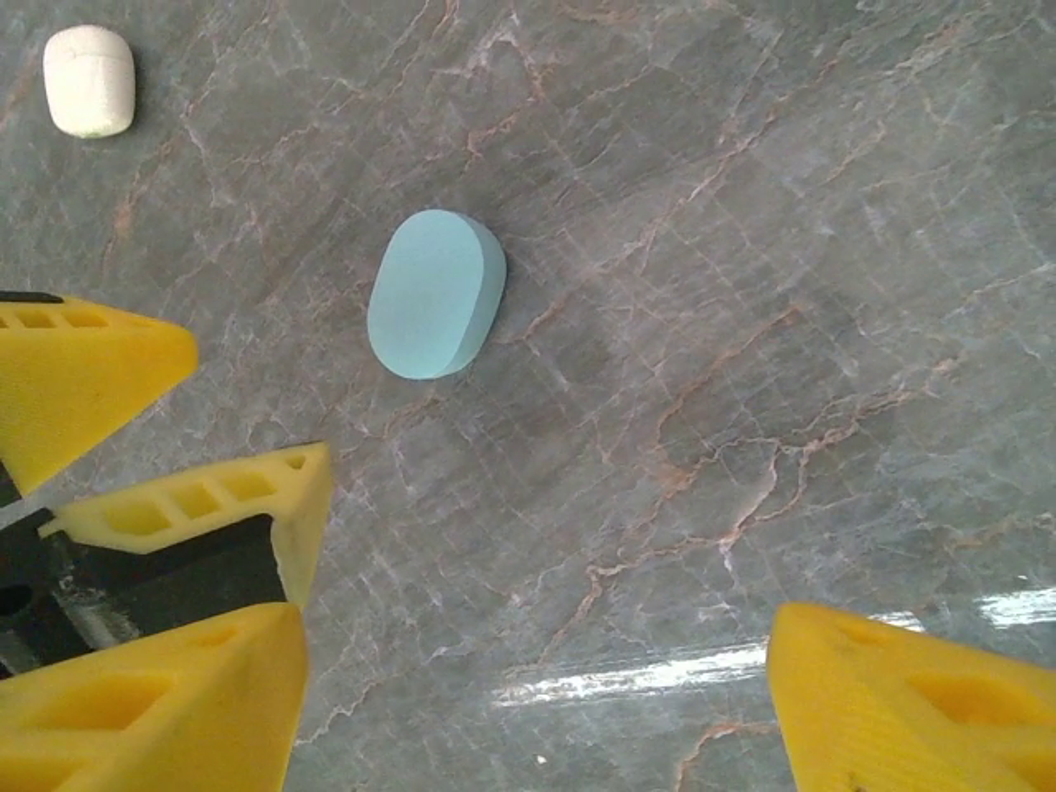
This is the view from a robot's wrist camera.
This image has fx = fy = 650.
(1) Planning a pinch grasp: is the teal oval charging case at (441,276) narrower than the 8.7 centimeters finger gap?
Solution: Yes
